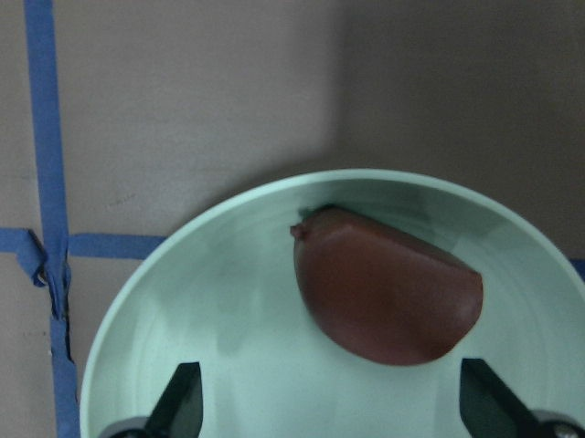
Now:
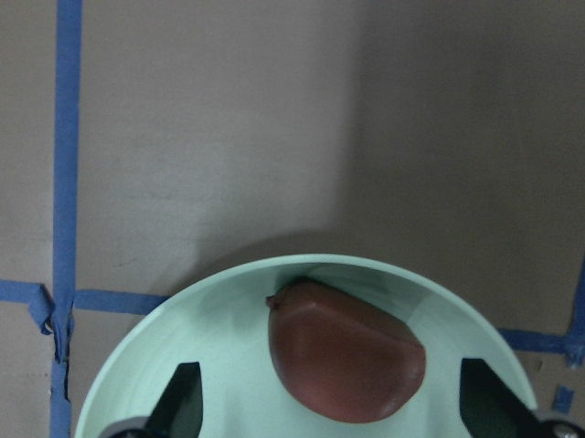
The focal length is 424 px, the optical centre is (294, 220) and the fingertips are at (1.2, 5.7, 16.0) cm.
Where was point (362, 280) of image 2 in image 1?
[398, 205]
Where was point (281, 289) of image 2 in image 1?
[306, 218]
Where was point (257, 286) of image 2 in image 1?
[278, 216]
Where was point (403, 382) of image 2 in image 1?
[458, 315]
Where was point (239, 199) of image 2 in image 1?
[249, 118]
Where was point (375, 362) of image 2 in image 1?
[421, 293]
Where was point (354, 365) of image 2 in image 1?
[399, 296]
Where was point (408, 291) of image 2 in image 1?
[451, 215]
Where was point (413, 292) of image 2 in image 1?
[458, 216]
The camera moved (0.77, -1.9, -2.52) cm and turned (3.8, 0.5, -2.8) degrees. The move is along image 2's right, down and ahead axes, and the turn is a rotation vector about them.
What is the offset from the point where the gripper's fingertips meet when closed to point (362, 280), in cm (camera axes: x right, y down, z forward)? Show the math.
In image 1: (398, 205)
Lens distortion: small
Corrected for the turn = (398, 205) rotated by (-3.8, -0.5, 2.8) degrees = (394, 238)
Parallax in y = 238 - 280 = -42 px
Pixels from centre = 238 - 220 = 18 px
Depth = (focal length × move down - pixels from centre × move ahead) / parallax = (424 × (-1.9) - 18 × (-2.52)) / (-42) = (-805.6 - (-45.36)) / (-42) = -760.24 / (-42) = 18.1 cm
Right of the camera = (x - centre x) × depth / focal length = (362 - 294) × 18.1 / 424 = 2.9 cm
Down from the camera = (y - centre y) × depth / focal length = (280 - 220) × 18.1 / 424 = 2.6 cm
From the fingertips = (right, down, depth) - fingertips = (2.9, 2.6, 18.1) - (1.2, 5.7, 16.0) = (1.7, -3.1, 2.1) cm
Between the fingers? no
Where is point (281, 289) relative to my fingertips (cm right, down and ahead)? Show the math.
In image 1: (306, 218)
Lens distortion: small
Corrected for the turn = (306, 218) rotated by (-3.8, -0.5, 2.8) degrees = (302, 247)
Parallax in y = 247 - 289 = -42 px
Pixels from centre = 247 - 220 = 27 px
Depth = (focal length × move down - pixels from centre × move ahead) / parallax = (424 × (-1.9) - 27 × (-2.52)) / (-42) = (-805.6 - (-68.04)) / (-42) = -737.56 / (-42) = 17.6 cm
Right of the camera = (x - centre x) × depth / focal length = (281 - 294) × 17.6 / 424 = -0.5 cm
Down from the camera = (y - centre y) × depth / focal length = (289 - 220) × 17.6 / 424 = 2.9 cm
From the fingertips = (right, down, depth) - fingertips = (-0.5, 2.9, 17.6) - (1.2, 5.7, 16.0) = (-1.7, -2.8, 1.6) cm
Between the fingers? no
